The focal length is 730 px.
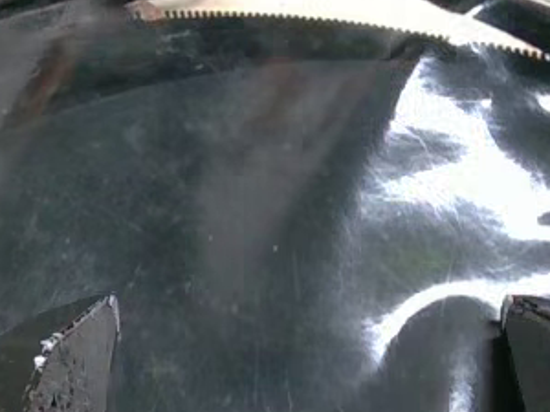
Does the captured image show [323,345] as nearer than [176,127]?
Yes

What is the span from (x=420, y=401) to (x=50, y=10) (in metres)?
0.106

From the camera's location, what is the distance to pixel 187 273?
11.5 centimetres

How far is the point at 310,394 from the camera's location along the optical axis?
0.330 ft

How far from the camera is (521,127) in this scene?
0.127 meters

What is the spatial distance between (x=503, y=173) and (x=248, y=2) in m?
0.060

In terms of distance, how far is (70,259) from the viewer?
0.392 feet

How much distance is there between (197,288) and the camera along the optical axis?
0.113m

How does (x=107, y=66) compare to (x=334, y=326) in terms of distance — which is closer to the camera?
(x=334, y=326)

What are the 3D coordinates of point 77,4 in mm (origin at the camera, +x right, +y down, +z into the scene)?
(-40, -41, 148)

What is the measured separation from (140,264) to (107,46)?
5.1cm

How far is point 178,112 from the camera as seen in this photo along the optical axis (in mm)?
138

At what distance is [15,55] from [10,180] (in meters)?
0.029

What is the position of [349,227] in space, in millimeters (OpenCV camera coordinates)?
(12, 4, 116)

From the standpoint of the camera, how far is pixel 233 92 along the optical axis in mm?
140

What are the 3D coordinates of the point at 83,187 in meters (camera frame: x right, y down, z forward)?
(-0.035, -0.003, 0.130)

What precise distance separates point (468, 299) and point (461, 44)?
50mm

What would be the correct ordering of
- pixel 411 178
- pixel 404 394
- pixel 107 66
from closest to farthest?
1. pixel 404 394
2. pixel 411 178
3. pixel 107 66

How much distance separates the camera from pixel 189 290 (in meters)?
0.113

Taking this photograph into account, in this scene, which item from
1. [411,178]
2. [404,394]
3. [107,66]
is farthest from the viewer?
[107,66]

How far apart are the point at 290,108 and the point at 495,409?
0.211ft

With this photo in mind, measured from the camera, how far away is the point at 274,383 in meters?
0.102

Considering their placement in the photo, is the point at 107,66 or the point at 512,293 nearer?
the point at 512,293
